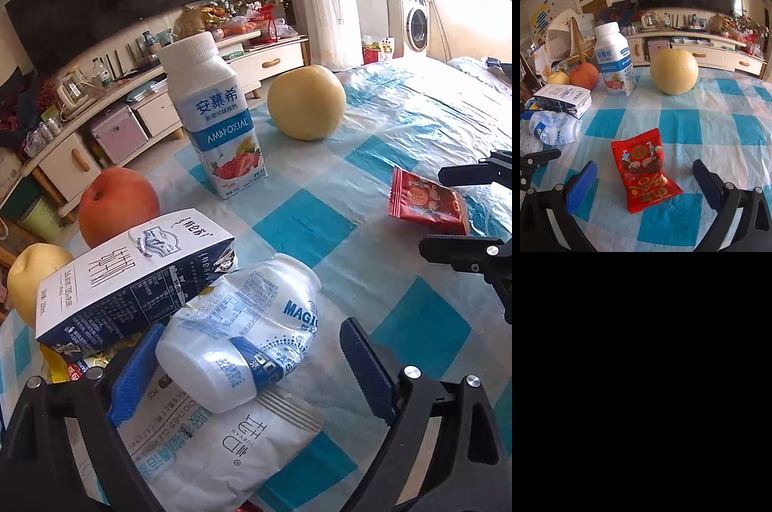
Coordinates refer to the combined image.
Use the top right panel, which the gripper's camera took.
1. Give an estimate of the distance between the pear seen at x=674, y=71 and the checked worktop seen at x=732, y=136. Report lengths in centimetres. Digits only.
11.8
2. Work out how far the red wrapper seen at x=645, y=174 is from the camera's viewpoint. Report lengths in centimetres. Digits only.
9.6
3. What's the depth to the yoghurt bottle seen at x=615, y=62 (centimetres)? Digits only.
16.4
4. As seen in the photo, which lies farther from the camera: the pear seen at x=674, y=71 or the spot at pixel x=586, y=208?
pear seen at x=674, y=71
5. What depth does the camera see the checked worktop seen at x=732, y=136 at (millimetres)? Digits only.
127
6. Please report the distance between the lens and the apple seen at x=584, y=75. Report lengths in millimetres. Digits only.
219
